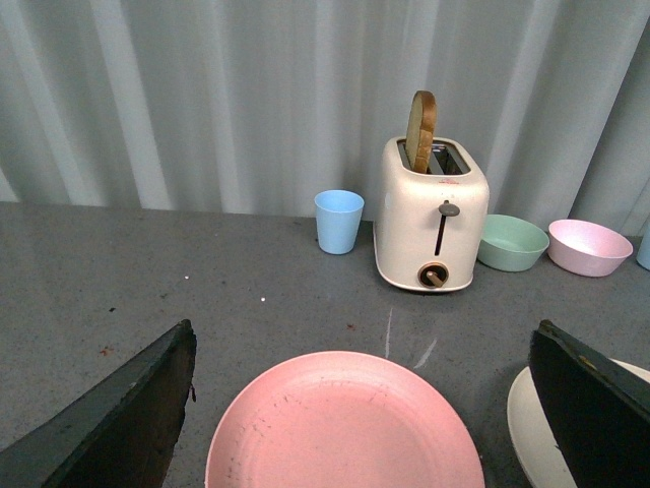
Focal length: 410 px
The TCP must translate sideways to align with the toaster at (432, 219), by 12.6 cm right.
From the fingertips, the distance to the pink plate at (345, 426) comes to 33.2 cm.
The estimated depth of the toaster at (432, 219) from the camera is 50.6 cm.
